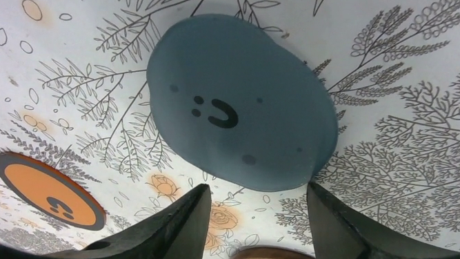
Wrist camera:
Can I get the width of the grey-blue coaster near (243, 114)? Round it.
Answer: about 9 centimetres
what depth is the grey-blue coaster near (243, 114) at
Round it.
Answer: about 12 centimetres
